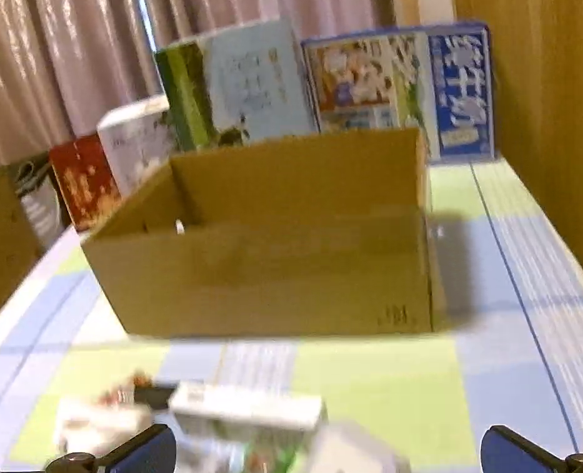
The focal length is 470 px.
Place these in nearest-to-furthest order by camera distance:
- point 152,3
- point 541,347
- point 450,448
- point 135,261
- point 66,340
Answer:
point 450,448 → point 541,347 → point 135,261 → point 66,340 → point 152,3

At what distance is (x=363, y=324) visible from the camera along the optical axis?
1.350ft

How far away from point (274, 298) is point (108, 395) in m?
0.187

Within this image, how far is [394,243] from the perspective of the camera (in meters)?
0.360

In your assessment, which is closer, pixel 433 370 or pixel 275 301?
pixel 433 370

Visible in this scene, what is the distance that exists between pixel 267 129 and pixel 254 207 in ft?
0.479

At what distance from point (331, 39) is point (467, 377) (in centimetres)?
51.7

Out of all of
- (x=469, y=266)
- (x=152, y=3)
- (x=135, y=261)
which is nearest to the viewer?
(x=135, y=261)

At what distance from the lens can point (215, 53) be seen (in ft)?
2.089

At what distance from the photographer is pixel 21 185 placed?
4.880 ft

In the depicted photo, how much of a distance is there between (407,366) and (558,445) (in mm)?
148

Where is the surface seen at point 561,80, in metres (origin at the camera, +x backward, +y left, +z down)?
(-0.708, -0.470, -0.302)

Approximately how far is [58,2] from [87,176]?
1136mm

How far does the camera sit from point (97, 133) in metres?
0.709

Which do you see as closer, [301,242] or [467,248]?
[301,242]

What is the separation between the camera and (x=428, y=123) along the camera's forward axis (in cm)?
68.9

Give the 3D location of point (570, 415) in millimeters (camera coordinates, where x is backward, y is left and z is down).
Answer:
(-288, -211, 129)

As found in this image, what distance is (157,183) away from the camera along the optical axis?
1.893 ft

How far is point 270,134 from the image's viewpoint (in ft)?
2.296

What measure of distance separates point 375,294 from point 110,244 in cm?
25.2

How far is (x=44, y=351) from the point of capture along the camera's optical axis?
1.704 feet

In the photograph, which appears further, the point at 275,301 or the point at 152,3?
the point at 152,3

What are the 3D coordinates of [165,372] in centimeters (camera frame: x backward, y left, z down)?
(-44.4, 12.8, 13.2)
